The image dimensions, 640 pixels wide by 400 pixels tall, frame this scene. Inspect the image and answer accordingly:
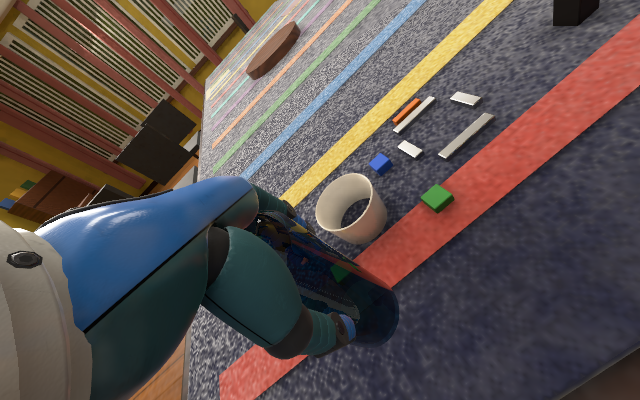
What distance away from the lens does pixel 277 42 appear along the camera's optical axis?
1.341 metres

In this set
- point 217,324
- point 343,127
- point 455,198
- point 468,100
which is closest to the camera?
point 455,198

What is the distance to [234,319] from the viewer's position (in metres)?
0.082

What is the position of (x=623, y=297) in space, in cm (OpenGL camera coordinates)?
(25.2, -8.1, -19.9)

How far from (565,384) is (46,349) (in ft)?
1.030

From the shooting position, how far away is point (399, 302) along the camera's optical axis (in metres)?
0.302

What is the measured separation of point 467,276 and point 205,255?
0.293 meters

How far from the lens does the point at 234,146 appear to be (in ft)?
3.319

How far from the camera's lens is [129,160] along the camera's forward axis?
238.7 cm

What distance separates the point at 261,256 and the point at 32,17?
5.838m

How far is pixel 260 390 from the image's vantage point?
1.154ft

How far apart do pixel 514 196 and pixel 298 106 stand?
2.290 feet

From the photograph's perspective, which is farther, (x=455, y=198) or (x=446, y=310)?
(x=455, y=198)

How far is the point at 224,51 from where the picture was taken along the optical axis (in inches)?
180.22

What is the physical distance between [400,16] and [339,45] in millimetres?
252

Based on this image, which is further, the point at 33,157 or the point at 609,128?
the point at 33,157

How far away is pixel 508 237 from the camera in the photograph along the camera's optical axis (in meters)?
0.269

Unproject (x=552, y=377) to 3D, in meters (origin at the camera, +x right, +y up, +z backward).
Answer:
(0.193, -0.148, -0.200)

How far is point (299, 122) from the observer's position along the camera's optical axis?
74.6cm

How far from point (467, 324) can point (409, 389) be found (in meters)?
0.091

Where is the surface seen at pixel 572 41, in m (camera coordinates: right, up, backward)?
(0.360, 0.226, -0.343)

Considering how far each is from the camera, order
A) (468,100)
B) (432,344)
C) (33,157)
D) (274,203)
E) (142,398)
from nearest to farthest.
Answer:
(274,203)
(432,344)
(468,100)
(142,398)
(33,157)

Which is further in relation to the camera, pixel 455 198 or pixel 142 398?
pixel 142 398
